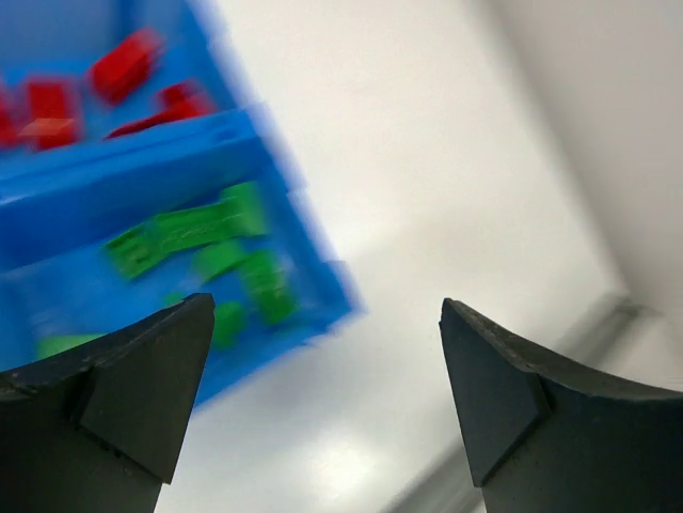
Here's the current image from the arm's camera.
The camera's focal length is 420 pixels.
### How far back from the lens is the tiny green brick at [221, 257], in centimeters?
around 36.1 centimeters

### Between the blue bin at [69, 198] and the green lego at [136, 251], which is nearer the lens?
the blue bin

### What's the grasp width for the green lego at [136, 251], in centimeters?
around 3.4 centimeters

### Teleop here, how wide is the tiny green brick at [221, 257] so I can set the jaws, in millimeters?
around 25 millimeters

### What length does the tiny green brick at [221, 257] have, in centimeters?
around 4.2 centimeters

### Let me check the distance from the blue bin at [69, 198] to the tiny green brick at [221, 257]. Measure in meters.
around 0.135 meters

